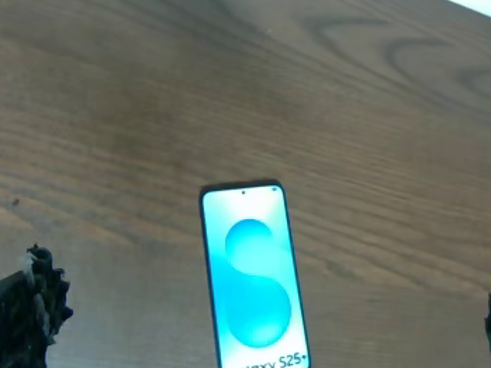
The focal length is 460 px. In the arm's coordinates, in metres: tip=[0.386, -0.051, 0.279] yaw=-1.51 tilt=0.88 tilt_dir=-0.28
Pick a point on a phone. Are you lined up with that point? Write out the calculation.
Phone: pixel (252, 268)
Where the gripper would land if lowered vertically: (135, 303)
Error right in the picture ≈ 0.090 m
Error up in the picture ≈ 0.029 m
Picture right, in the arm's axes = (cos(yaw), sin(yaw)) = (cos(-1.51), sin(-1.51)) = (0.061, -0.998)
Picture up, in the arm's axes = (-sin(yaw), cos(yaw)) = (0.998, 0.061)
Move = error right × picture right + error up × picture up = 0.090 × (0.061, -0.998) + 0.029 × (0.998, 0.061) = (0.034, -0.088) m
Target = tip + move = (0.386, -0.051) + (0.034, -0.088) = (0.420, -0.139) m
Distance to move = √(0.034² + (-0.088)²) = 0.094 m
Lined up (within 0.02 m)? 0.094 ≥ 0.02, so no
